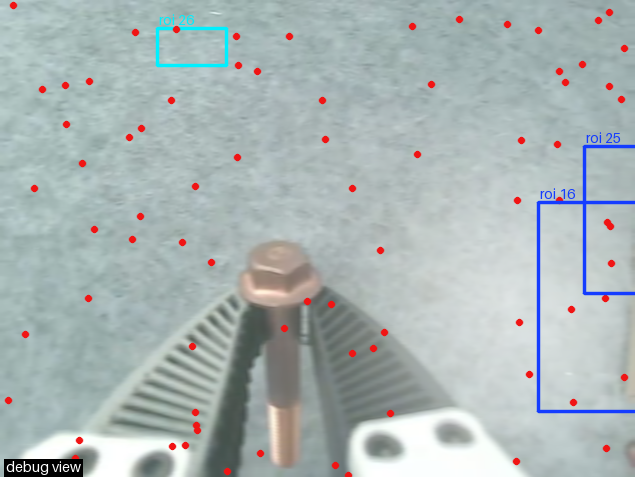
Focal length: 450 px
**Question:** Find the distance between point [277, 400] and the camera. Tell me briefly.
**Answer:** The photo places point [277, 400] at a depth of 12.9 cm.

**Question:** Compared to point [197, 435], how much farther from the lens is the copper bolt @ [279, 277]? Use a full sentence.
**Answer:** The difference in camera distance, the copper bolt @ [279, 277] minus point [197, 435], is 3.3 cm.

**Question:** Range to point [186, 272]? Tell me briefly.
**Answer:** The depth of point [186, 272] is 17.7 cm.

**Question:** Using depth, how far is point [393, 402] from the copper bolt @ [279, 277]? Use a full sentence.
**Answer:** The 3D distance between point [393, 402] and the copper bolt @ [279, 277] comes to 4.1 cm.

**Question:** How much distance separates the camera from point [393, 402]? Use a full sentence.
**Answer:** The estimated depth of point [393, 402] from the camera is 8.5 cm.

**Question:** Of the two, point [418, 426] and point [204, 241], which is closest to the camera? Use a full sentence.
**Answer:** Between point [418, 426] and point [204, 241], the one more in the foreground is point [418, 426].

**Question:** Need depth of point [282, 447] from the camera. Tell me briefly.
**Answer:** Along the camera's viewing axis, point [282, 447] is 14.1 cm out.

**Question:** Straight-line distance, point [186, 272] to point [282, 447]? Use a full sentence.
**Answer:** The segment joining point [186, 272] and point [282, 447] has a length of 7.5 cm.

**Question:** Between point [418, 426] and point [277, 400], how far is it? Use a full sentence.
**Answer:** The actual distance between point [277, 400] and point [418, 426] is close to 6.2 cm.

